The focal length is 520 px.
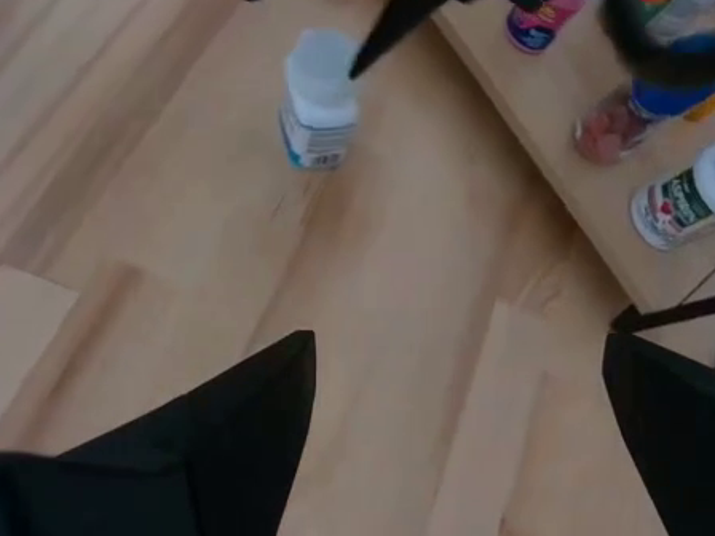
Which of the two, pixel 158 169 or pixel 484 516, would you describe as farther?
pixel 158 169

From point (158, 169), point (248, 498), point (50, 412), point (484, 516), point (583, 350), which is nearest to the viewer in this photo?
point (248, 498)

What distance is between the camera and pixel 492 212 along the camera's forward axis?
37.4 centimetres

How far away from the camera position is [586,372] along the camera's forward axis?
1.160ft

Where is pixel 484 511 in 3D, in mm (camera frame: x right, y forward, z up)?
(79, 311, -151)

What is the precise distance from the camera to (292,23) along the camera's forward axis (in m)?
0.384

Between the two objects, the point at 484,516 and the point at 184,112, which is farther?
the point at 184,112

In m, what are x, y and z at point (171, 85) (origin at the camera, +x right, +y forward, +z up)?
(-0.119, 0.349, 0.118)

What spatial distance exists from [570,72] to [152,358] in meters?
0.344

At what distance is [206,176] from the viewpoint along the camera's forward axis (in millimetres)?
336

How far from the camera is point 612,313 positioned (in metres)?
0.372

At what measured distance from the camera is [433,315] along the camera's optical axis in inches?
13.45

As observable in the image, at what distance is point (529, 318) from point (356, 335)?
126mm

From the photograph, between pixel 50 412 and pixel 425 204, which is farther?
pixel 425 204

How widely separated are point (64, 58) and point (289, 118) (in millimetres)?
145

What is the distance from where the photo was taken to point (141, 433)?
0.218 ft

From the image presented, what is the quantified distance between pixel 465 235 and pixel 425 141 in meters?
0.077

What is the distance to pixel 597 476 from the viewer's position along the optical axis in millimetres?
333

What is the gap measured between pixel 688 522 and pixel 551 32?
0.352 m

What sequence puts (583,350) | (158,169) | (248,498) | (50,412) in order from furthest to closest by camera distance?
1. (583,350)
2. (158,169)
3. (50,412)
4. (248,498)

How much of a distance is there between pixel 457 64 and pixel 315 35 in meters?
0.164

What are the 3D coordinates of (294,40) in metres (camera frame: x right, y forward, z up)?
(-0.044, 0.380, 0.164)

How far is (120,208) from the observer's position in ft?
1.047
